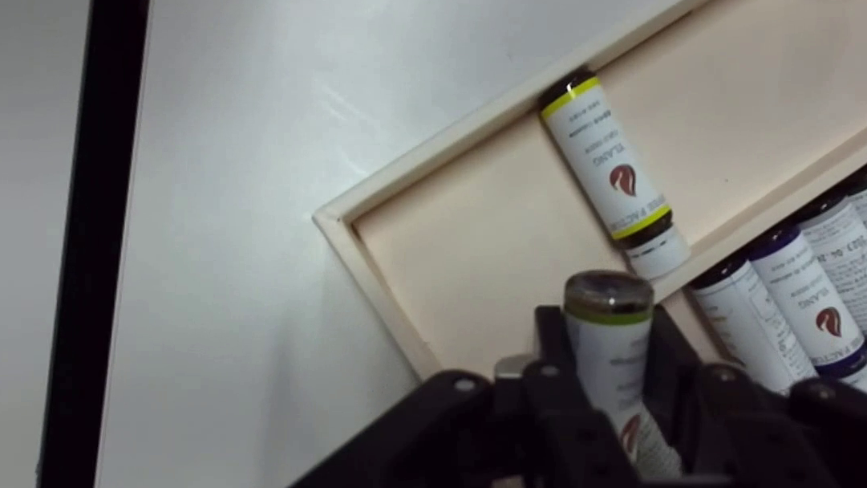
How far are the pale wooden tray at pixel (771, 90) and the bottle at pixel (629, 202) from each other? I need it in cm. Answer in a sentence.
The 3D distance between the pale wooden tray at pixel (771, 90) and the bottle at pixel (629, 202) comes to 9.0 cm.
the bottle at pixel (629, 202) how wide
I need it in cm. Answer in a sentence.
The breadth of the bottle at pixel (629, 202) is about 2.2 cm.
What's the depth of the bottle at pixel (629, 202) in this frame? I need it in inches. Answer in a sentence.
The bottle at pixel (629, 202) appears at a camera distance of 8.5 in.
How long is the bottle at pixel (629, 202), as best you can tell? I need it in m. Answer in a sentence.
The physical length of the bottle at pixel (629, 202) comes to roughly 0.081 m.
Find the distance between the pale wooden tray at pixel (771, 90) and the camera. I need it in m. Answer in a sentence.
The pale wooden tray at pixel (771, 90) has a depth from the camera of 0.247 m.
